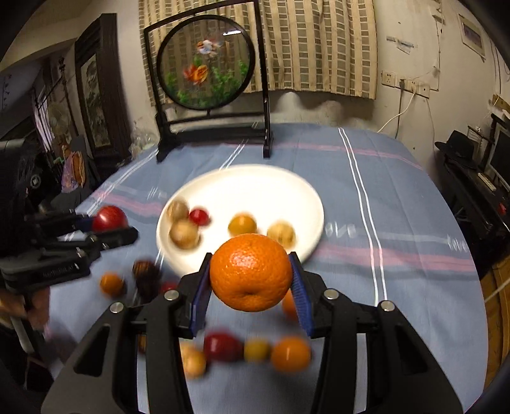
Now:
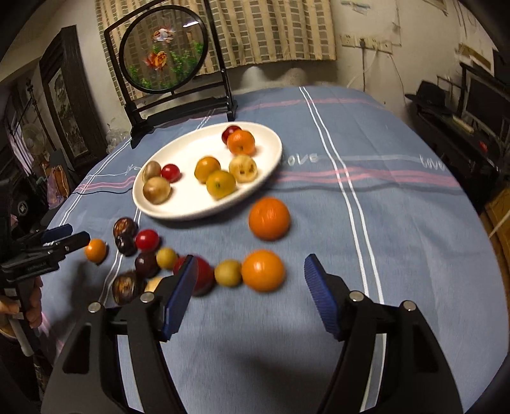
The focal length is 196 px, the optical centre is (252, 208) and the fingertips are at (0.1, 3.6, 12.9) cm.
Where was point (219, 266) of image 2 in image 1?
[249, 345]
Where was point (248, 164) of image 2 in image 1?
[288, 234]
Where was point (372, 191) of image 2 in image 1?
[400, 279]
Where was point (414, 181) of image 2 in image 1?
[438, 268]
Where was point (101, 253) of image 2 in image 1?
[117, 287]
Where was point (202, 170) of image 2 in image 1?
[238, 229]
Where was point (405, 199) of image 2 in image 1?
[426, 290]
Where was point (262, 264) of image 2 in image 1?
[292, 350]
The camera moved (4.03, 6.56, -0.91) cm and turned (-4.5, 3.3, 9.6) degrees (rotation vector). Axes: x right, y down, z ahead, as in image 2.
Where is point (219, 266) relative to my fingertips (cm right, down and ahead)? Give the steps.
Same point in image 1: (249, 345)
Lens distortion: too large to triangulate
Depth: about 17.4 cm
Right of the camera: about -3.0 cm
Down from the camera: about 5.4 cm
Offset = (right, down, depth) - fingertips = (-3.0, 5.4, 17.4) - (0.1, 3.6, 12.9) = (-3.1, 1.8, 4.5) cm
If I closed now, would that point be between the fingertips? no
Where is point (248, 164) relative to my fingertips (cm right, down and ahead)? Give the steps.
Same point in image 1: (288, 234)
Lens distortion: small
With the camera's turn undone = (288, 234) rotated by (4.5, -3.3, -9.6) degrees = (279, 213)
Parallax in y = 213 - 164 = 49 px
Pixels from centre = 213 - 208 = 5 px
Depth = (focal length * move down - pixels from centre * move ahead) / parallax = (196 * 6.56 - 5 * (-0.91)) / 49 = (1285.76 - (-4.55)) / 49 = 1290.31 / 49 = 26.3 cm
Right of the camera = (x - centre x) * depth / focal length = (248 - 252) * 26.3 / 196 = -0.5 cm
Down from the camera = (y - centre y) * depth / focal length = (164 - 208) * 26.3 / 196 = -5.9 cm
Offset = (right, down, depth) - fingertips = (-0.5, -5.9, 26.3) - (0.1, 3.6, 12.9) = (-0.6, -9.5, 13.4) cm
If I closed now, would that point be between the fingertips? no
